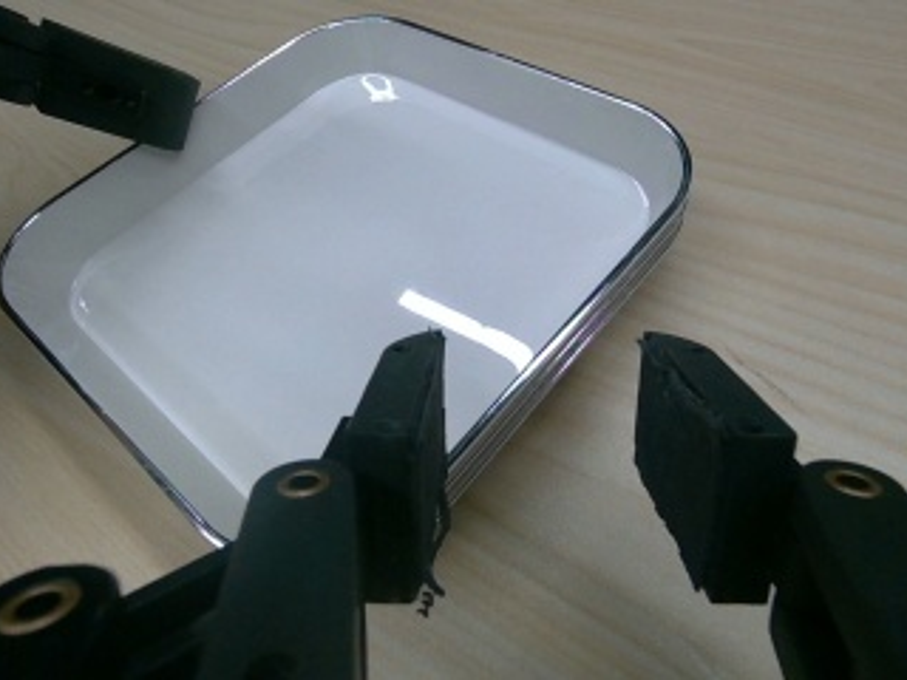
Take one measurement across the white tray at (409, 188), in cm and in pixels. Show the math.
True span ≈ 15.6 cm
Opposite edges: (137, 450), (559, 79)
Span in the image = sqrt((559 - 137)^2 + (450 - 79)^2) = 562 px
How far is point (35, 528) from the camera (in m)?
0.158
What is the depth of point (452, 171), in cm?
20.6
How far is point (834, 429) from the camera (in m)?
0.149
